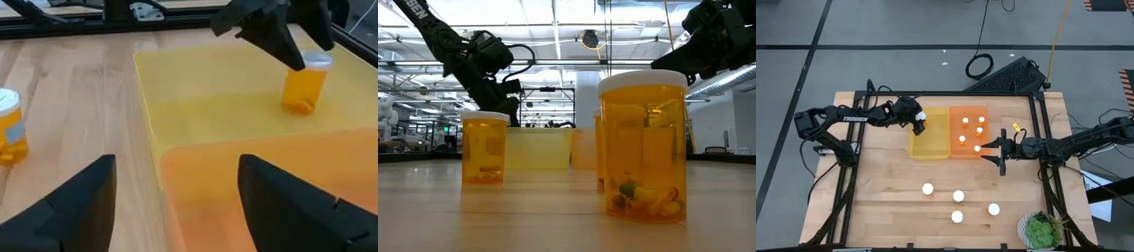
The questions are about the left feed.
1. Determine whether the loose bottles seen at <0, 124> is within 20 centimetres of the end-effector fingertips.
no
